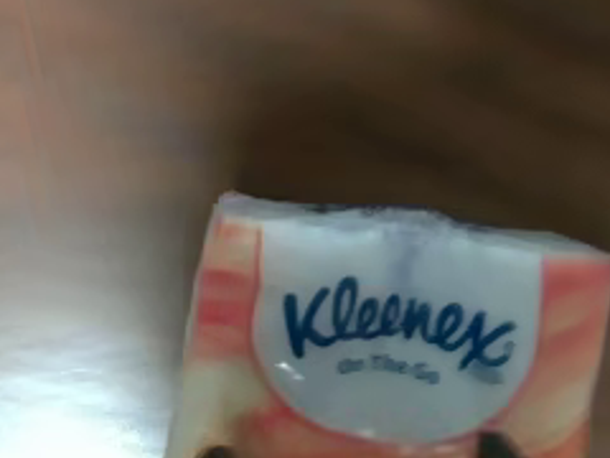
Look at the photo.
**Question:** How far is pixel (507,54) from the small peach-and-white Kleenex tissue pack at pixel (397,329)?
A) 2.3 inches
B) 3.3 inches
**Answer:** A) 2.3 inches

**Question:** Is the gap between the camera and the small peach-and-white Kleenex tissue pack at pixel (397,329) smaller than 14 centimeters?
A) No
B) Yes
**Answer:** B) Yes

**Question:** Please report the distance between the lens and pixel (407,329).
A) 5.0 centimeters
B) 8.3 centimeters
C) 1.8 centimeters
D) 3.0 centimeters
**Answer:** B) 8.3 centimeters

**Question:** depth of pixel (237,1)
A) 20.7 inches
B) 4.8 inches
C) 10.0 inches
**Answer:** B) 4.8 inches

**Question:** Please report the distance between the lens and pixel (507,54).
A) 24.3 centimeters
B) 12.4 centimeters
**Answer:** B) 12.4 centimeters

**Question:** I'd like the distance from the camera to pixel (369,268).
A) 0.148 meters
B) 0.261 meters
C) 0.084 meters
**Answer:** C) 0.084 meters

